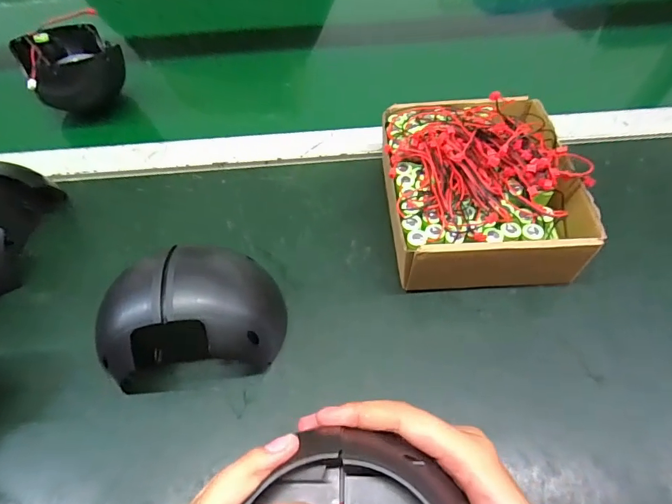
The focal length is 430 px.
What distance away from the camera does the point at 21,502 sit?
26.1cm

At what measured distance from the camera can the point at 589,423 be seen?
0.893 ft

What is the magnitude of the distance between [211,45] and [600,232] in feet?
2.522

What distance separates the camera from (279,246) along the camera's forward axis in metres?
0.367

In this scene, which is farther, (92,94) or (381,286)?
(92,94)

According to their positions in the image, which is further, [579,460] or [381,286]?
[381,286]

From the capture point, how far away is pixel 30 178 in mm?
390

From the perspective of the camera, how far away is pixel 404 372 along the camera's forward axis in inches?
11.83

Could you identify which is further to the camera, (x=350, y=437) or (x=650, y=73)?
(x=650, y=73)

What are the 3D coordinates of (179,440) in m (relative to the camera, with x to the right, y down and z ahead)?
(-0.104, 0.125, 0.282)

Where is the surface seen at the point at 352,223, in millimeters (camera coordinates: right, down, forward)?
(15, -26, 375)

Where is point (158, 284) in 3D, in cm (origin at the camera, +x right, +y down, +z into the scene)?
(-11.3, 2.0, 27.0)

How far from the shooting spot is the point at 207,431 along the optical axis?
28.3 cm

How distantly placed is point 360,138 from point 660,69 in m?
0.797

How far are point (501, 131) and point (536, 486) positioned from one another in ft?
0.806

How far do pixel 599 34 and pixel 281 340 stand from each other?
0.902 metres

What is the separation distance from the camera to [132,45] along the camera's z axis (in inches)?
31.51

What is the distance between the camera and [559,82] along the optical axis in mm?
901

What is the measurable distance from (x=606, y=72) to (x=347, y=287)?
0.870 metres

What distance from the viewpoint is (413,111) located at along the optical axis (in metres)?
0.378

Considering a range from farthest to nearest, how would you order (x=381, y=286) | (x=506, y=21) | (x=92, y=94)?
1. (x=506, y=21)
2. (x=92, y=94)
3. (x=381, y=286)

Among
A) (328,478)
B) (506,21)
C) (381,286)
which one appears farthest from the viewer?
(506,21)

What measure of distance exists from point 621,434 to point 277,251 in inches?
10.83
